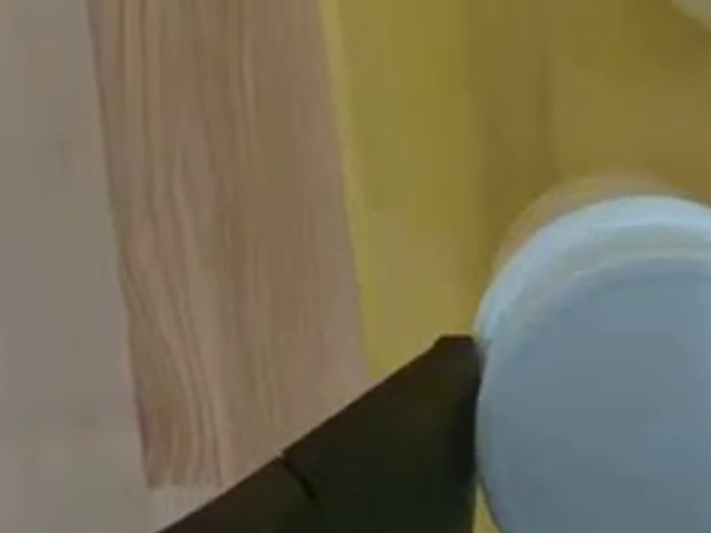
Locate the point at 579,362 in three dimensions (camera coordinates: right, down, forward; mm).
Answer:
(21, 9, 88)

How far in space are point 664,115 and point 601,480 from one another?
8.8 centimetres

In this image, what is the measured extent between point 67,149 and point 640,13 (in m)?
0.103

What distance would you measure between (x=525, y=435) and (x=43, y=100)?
4.88 inches

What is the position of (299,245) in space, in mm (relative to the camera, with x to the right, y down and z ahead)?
(-9, -4, 178)

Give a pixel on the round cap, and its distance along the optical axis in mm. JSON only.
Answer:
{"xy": [507, 453], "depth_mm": 91}

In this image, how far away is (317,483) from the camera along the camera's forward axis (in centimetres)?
7.3

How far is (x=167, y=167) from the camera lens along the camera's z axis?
181 mm

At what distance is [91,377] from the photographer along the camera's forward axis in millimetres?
192

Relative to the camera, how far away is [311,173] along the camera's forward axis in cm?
17.5

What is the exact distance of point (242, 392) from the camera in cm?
18.6

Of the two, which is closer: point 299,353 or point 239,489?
point 239,489

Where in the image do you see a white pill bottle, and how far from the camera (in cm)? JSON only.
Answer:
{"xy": [670, 447], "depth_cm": 8.7}

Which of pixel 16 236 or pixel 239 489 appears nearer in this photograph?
pixel 239 489

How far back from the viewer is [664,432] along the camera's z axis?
87mm

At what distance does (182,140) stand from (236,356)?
0.131 feet

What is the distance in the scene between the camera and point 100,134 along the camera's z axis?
0.596ft

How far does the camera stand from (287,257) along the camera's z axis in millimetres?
179

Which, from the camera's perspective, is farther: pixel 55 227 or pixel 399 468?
pixel 55 227
